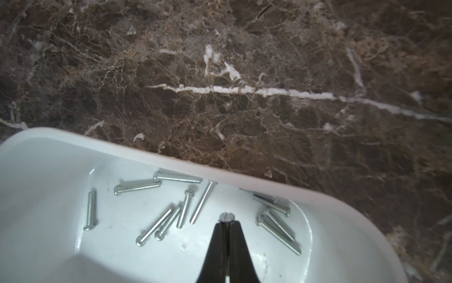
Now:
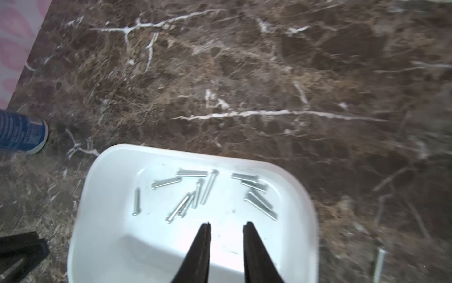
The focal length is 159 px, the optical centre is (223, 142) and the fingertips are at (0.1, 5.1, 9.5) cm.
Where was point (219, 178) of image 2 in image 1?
[218, 188]
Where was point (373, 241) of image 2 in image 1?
out of view
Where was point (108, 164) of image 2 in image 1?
[25, 158]
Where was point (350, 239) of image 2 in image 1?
out of view
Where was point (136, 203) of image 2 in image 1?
[90, 211]
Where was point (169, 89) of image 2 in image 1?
[145, 37]
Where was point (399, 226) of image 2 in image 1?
out of view
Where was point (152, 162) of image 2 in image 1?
[113, 157]
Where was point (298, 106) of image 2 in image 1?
[349, 89]
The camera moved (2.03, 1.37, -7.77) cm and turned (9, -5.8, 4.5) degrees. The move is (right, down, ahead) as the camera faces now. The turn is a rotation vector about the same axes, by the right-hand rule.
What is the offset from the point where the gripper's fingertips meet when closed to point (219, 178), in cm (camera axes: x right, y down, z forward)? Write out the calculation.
Same point in image 1: (218, 188)
Lens distortion: small
Without the rotation = (218, 188) rotated by (-9, 5.8, -4.5) degrees = (239, 216)
Parallax in y = 216 - 178 = 38 px
Pixels from centre = 216 - 142 = 74 px
Depth = (focal length * move down - pixels from centre * move ahead) / parallax = (159 * 1.37 - 74 * (-7.77)) / 38 = (217.83 - (-574.98)) / 38 = 792.81 / 38 = 20.9 cm
Right of the camera ≈ -0.6 cm
Down from the camera ≈ 4.5 cm
Offset = (right, down, depth) - fingertips = (-0.6, 4.5, 20.9) - (0.1, 5.1, 9.5) = (-0.7, -0.6, 11.4) cm
Between the fingers? no
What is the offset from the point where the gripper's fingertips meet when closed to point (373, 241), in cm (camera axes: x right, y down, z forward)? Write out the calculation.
Same point in image 1: out of view, so can't triangulate
Estimated depth ≈ 16.8 cm
Right of the camera ≈ 15.9 cm
Down from the camera ≈ 9.8 cm
Offset = (right, down, depth) - fingertips = (15.9, 9.8, 16.8) - (0.1, 5.1, 9.5) = (15.8, 4.7, 7.3) cm
Between the fingers? no
